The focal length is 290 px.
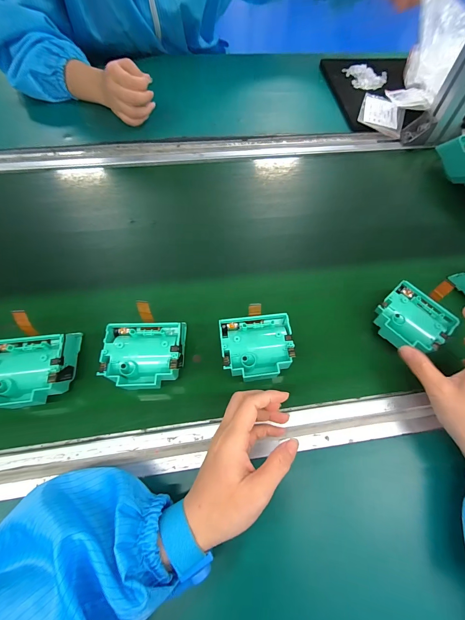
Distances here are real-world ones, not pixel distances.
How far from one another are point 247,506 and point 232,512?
0.011 meters

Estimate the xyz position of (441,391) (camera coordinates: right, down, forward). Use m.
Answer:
(0.192, 0.075, 0.242)

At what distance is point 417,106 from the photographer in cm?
47.3

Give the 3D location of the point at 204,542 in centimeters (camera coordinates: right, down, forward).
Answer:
(-1.9, 17.1, 20.6)

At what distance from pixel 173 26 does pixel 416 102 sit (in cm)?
49.5

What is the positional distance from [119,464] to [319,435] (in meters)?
0.194

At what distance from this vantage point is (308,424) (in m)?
0.281

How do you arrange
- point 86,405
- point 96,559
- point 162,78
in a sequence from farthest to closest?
point 162,78
point 86,405
point 96,559

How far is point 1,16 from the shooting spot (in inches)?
19.48

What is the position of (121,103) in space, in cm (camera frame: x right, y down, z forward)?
(-16.8, -32.1, 47.1)

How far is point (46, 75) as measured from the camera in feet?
1.686

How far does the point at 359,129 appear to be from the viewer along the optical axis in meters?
0.501

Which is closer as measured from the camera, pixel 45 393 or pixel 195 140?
pixel 45 393

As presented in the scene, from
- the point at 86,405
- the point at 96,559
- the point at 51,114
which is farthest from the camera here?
the point at 51,114

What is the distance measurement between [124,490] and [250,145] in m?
0.515

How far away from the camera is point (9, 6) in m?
0.490

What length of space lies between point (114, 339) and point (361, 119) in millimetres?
543

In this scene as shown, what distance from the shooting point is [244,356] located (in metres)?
0.284

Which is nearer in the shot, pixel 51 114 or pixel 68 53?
pixel 68 53

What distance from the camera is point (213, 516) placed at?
205 mm

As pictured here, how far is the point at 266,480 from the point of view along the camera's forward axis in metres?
0.210

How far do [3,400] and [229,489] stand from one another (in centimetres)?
23.5

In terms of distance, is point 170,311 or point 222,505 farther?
point 170,311
